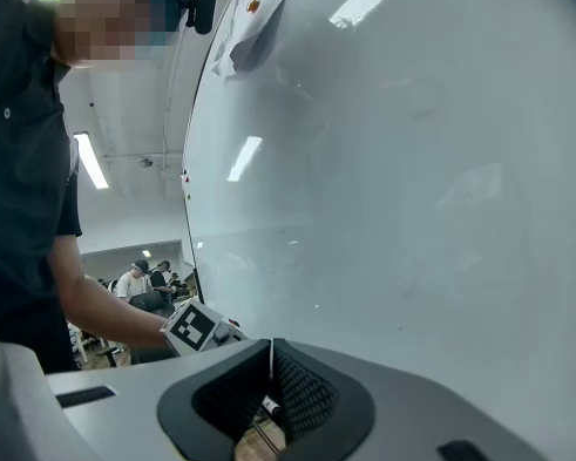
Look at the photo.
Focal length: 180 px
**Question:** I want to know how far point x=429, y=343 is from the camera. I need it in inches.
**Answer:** 3.1

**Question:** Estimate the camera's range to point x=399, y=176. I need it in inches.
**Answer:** 3.8

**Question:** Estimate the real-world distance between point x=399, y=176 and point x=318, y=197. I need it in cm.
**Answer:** 6.8

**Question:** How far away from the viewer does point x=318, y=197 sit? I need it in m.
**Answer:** 0.151

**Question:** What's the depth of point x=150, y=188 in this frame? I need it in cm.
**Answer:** 294.7

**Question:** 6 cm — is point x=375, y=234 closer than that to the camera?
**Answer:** No.

